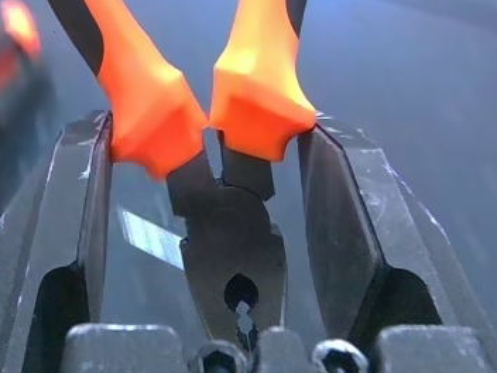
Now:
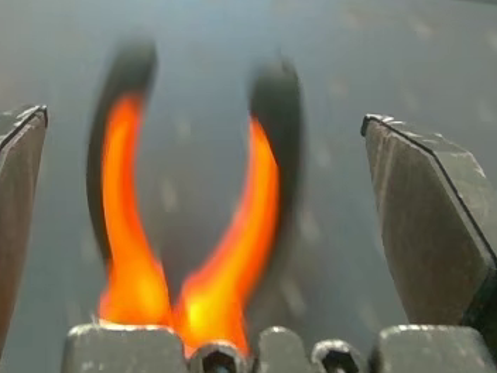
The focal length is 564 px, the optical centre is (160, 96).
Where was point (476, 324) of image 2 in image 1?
on the gripper
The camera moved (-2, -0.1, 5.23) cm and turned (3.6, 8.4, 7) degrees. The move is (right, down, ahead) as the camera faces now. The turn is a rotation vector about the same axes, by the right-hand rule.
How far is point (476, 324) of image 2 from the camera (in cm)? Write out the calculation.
Match in image 1: it moves with the camera, so can't triangulate
Depth by eye ≈ 8.3 cm
